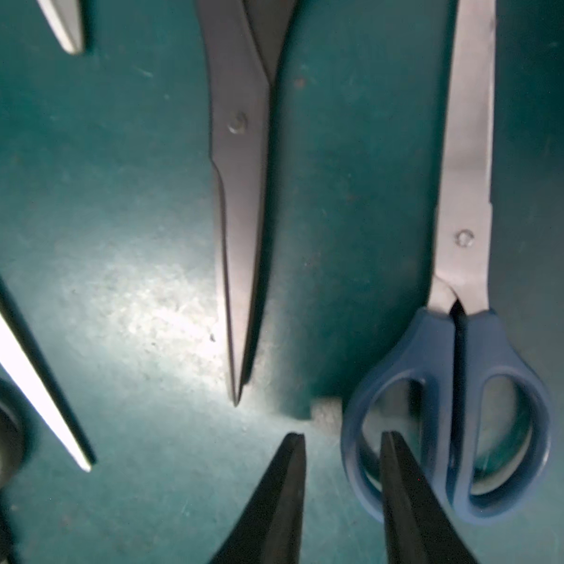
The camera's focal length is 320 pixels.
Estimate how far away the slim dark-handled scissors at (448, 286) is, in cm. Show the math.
Real size ≈ 12.6 cm
Edge pixels: (444, 497), (454, 37)
Apparent size = √((454 - 444)² + (497 - 37)²) = 460 px
Depth = focal length · real size / apparent size = 320 · 12.6 / 460 = 8.8 cm
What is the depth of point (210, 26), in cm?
7.7
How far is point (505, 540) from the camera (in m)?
0.124
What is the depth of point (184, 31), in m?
0.081
